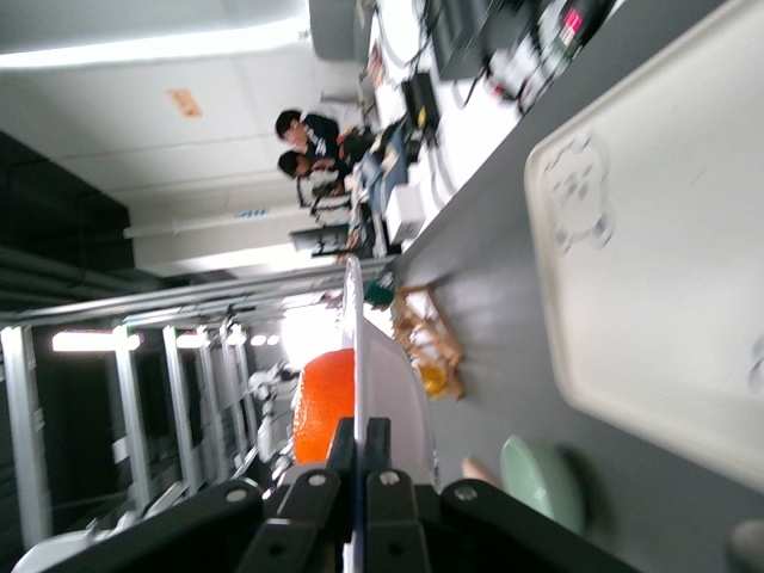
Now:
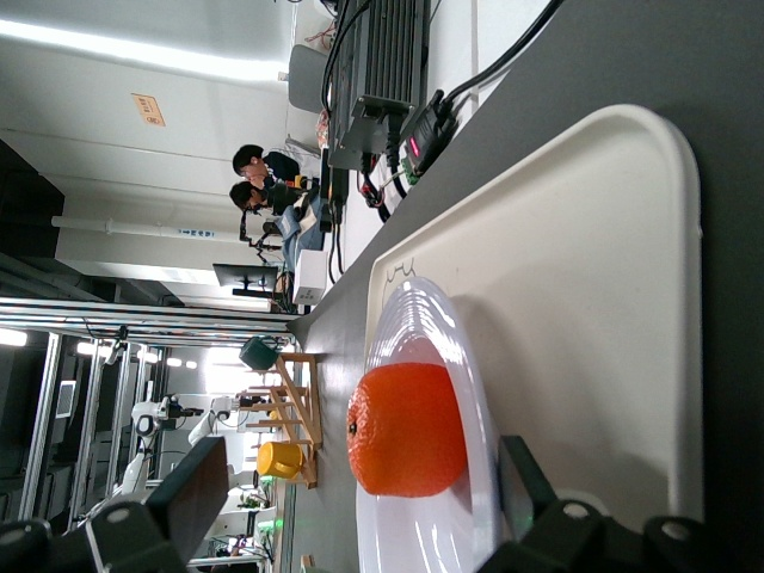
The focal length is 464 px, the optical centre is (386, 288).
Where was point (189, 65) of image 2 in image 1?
[212, 47]
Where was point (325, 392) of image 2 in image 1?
[456, 310]
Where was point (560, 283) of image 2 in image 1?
out of view
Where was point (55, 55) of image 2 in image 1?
[92, 73]
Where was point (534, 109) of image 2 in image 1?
out of view
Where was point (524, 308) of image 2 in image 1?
out of view
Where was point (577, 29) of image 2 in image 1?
out of view
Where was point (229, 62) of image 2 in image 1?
[248, 33]
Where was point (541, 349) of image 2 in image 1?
out of view
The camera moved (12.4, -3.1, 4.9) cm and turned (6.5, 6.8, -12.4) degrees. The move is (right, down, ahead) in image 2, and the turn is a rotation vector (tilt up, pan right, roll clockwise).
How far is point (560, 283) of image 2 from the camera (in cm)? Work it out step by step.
Match in image 1: out of view, so can't triangulate
Estimated depth: about 17.5 cm
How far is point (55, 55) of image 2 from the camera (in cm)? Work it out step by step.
Match in image 1: (92, 73)
Lens distortion: small
Corrected for the turn = (92, 73) rotated by (-6.5, -6.8, 12.4) degrees = (79, 55)
Shift in x = 79 - 55 = 24 px
Pixels from centre = 79 - 386 = -307 px
Depth = (focal length * move right - pixels from centre * move ahead) / shift = (464 * 12.4 - (-307) * 4.9) / 24 = (5753.6 - (-1504.3)) / 24 = 7257.9 / 24 = 302.4 cm
